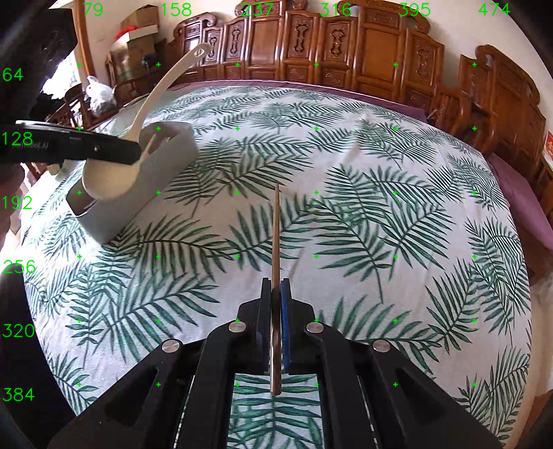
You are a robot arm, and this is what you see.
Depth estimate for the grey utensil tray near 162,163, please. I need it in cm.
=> 23.6 centimeters
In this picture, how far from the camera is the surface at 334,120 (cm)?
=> 37.0 centimeters
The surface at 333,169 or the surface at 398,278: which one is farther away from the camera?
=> the surface at 333,169
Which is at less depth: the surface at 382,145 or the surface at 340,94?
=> the surface at 382,145
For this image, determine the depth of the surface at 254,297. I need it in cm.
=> 16.4 centimeters
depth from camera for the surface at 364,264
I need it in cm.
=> 17.7 centimeters
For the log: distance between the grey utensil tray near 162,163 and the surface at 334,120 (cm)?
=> 32.5 centimeters
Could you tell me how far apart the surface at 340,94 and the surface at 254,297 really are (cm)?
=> 102.5 centimeters
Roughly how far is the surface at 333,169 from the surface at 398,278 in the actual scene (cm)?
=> 16.2 centimeters
